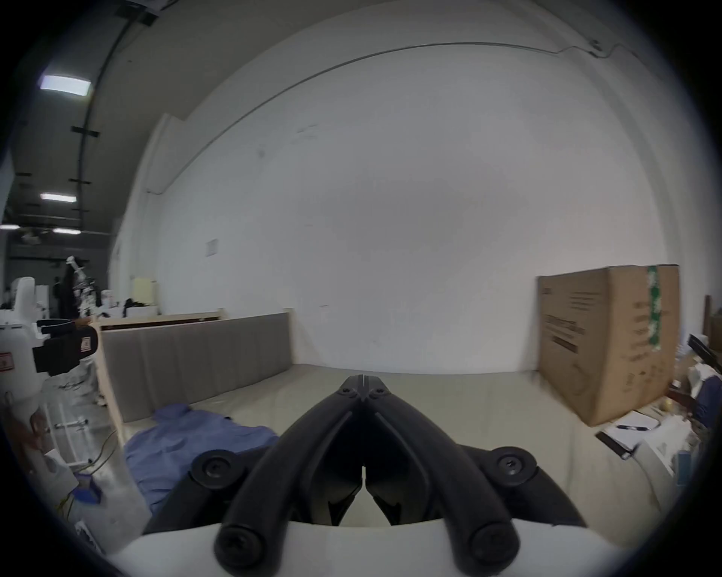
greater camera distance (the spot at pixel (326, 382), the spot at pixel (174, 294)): spot at pixel (174, 294)
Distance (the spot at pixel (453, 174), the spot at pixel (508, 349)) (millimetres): 1019
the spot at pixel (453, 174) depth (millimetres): 1045
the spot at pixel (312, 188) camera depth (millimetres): 1393
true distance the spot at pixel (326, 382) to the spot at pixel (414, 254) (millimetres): 831
